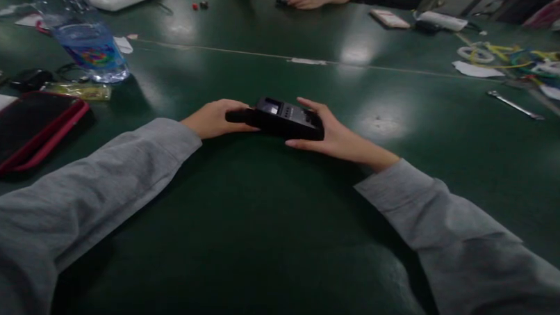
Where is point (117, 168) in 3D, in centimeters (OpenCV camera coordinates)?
(-17.5, 1.5, 21.7)

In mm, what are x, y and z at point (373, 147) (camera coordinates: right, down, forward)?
(117, -18, 285)

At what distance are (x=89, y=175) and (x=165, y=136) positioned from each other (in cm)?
9.1

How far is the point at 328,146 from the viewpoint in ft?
0.956

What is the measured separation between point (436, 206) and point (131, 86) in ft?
1.749

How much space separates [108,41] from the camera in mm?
299

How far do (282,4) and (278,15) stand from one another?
13.9 cm

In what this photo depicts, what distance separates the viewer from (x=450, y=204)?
241 mm

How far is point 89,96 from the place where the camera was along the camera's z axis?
322 mm

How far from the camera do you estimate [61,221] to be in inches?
7.12

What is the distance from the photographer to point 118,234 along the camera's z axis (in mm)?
217

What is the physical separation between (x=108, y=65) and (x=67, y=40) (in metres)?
0.061

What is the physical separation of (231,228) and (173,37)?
828 millimetres

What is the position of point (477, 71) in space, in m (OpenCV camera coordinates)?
(0.534, -0.309, 0.618)

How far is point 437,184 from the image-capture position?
0.258 metres

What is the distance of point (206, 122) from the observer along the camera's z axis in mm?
285

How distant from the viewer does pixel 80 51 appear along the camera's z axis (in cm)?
28.9

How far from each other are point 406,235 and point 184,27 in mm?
944
